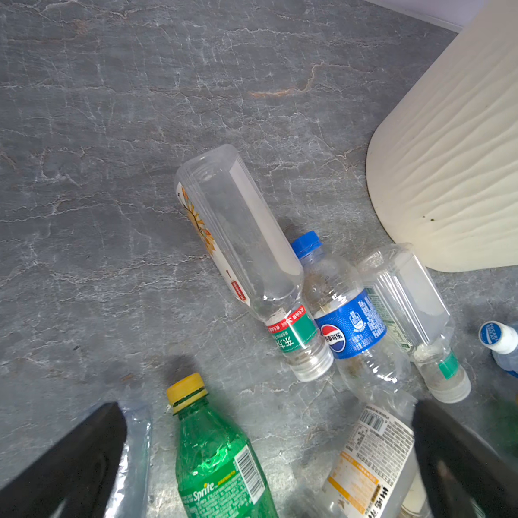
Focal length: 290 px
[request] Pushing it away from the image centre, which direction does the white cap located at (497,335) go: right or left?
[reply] Right
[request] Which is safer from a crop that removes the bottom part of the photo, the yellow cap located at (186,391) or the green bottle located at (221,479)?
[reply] The yellow cap
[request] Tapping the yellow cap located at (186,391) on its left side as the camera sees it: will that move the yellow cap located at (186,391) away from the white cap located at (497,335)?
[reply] No
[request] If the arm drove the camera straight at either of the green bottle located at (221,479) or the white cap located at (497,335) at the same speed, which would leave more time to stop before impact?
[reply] The white cap
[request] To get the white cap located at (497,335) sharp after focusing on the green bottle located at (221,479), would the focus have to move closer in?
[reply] No
